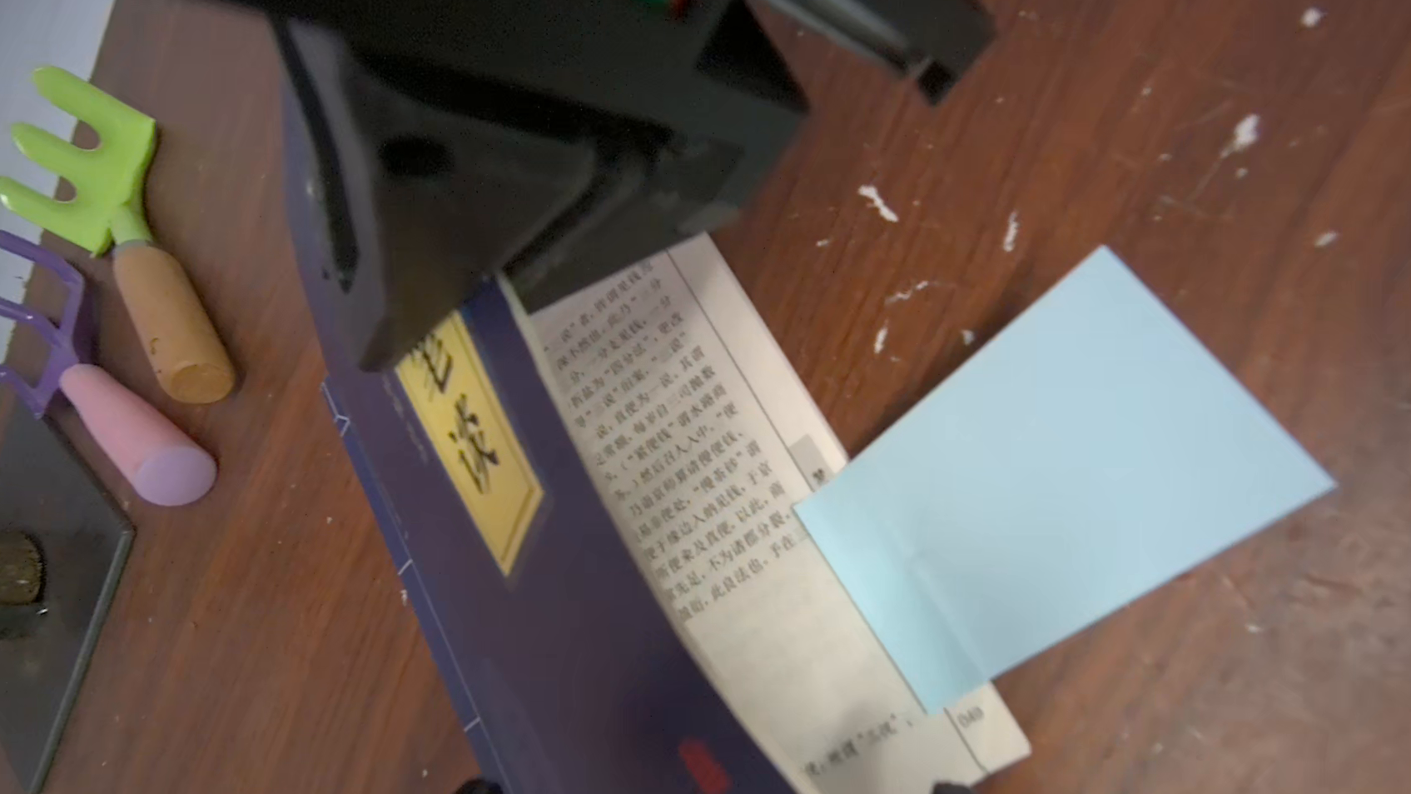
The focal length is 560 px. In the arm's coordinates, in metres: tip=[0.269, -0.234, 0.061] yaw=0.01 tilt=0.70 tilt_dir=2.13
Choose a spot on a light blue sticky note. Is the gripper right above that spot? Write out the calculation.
Light blue sticky note: at (1091, 460)
Spot straight below the gripper: (794, 710)
Offset right in the image ≈ 0.066 m
Offset up in the image ≈ 0.054 m
Image right, in the arm's axes = (cos(yaw), sin(yaw)) = (cos(0.01), sin(0.01)) = (1.000, 0.010)
Image up, in the arm's axes = (-sin(yaw), cos(yaw)) = (-0.010, 1.000)
Move = offset right * image right + offset up * image up = 0.066 * (1.000, 0.010) + 0.054 * (-0.010, 1.000) = (0.065, 0.055) m
Target = tip + move = (0.269, -0.234) + (0.065, 0.055) = (0.334, -0.179) m
Distance to move = sqrt(0.065^2 + 0.055^2) = 0.085 m
Lined up (within 0.02 m)? 0.085 >= 0.02, so no
